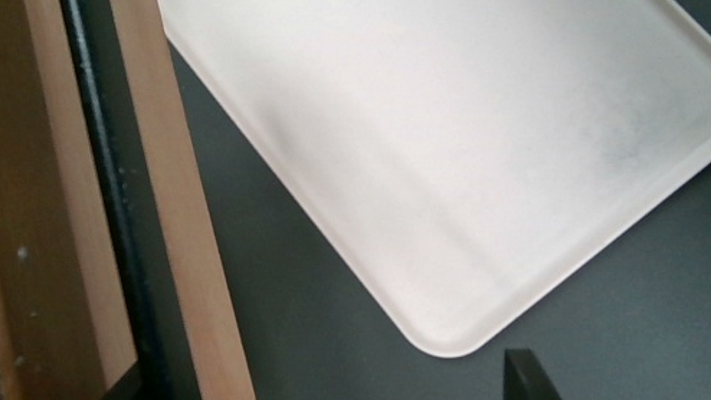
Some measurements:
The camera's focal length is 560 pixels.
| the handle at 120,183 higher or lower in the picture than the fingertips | Higher. |
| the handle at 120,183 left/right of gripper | Left. |
